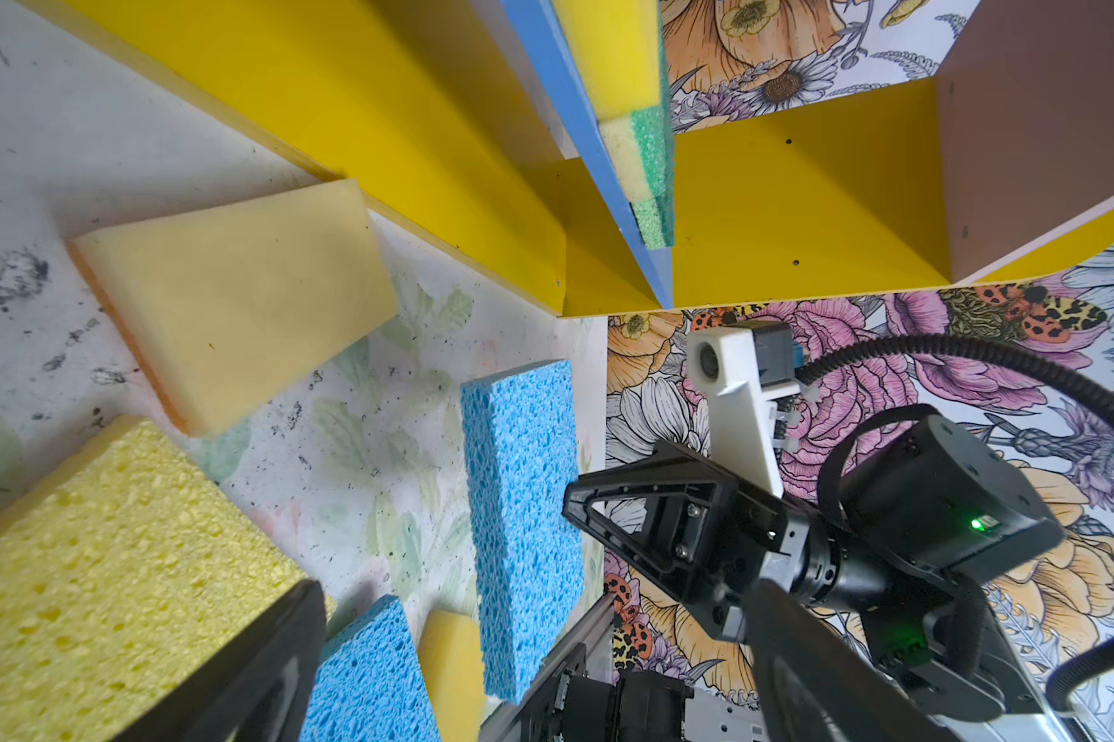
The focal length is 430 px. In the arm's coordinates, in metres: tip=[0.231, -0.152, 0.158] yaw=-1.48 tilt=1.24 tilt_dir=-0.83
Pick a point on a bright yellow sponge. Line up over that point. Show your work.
Bright yellow sponge: pixel (123, 571)
Spot straight below the gripper: (164, 549)
Gap right in the picture ~ -0.010 m
Gap up in the picture ~ -0.004 m
Picture right, in the arm's axes = (cos(yaw), sin(yaw)) = (cos(-1.48), sin(-1.48)) = (0.091, -0.996)
Picture up, in the arm's axes = (-sin(yaw), cos(yaw)) = (0.996, 0.091)
Move = gap right * picture right + gap up * picture up = -0.010 * (0.091, -0.996) + (-0.004) * (0.996, 0.091) = (-0.005, 0.010) m
Target = tip + move = (0.231, -0.152) + (-0.005, 0.010) = (0.226, -0.142) m
Distance to move = sqrt((-0.005)**2 + 0.010**2) = 0.011 m
Lined up before the move (within 0.02 m)? 0.011 < 0.02, so yes
